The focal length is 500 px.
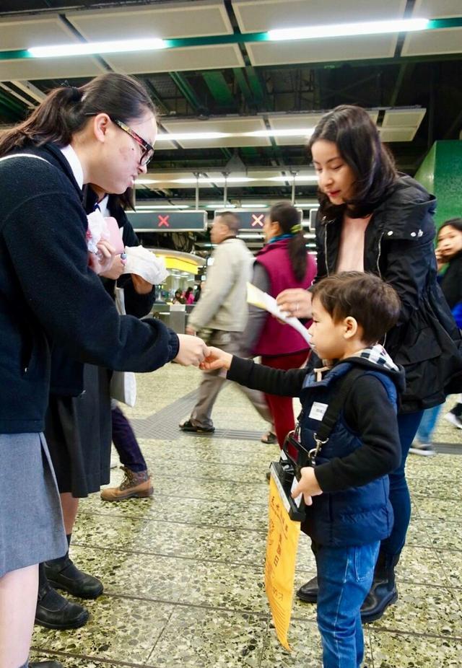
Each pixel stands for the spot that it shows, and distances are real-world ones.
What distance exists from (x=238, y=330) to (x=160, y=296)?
19129 mm

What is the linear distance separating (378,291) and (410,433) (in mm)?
573

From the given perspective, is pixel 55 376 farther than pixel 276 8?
No

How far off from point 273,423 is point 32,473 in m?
2.30

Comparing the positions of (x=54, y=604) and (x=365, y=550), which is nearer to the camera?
(x=365, y=550)

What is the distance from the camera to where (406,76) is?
8.14 m

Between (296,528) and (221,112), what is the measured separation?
941cm

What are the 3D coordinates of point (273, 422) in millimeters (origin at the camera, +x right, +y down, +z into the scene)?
(250, 515, 2906)

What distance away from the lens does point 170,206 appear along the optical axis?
14.4m

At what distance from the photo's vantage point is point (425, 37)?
207 inches

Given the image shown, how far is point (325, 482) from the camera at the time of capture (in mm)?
1089

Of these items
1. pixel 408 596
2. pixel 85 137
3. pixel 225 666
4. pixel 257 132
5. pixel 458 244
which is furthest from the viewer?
pixel 257 132

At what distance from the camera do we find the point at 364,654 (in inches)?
57.1

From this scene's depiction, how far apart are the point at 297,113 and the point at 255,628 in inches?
286

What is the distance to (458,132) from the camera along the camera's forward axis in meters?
8.91

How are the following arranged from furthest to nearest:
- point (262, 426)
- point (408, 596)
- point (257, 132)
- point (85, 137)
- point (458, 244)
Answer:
point (257, 132)
point (262, 426)
point (458, 244)
point (408, 596)
point (85, 137)

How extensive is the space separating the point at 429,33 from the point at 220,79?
3.54 m

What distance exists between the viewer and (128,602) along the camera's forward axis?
5.57 ft

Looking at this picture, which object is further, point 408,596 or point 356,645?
point 408,596

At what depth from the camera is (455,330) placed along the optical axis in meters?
1.51

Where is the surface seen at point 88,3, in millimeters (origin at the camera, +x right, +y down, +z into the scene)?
(-1491, -3461, 5215)

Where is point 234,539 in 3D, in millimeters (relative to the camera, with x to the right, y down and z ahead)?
(17, 886, 2143)

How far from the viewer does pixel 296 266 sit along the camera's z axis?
281cm
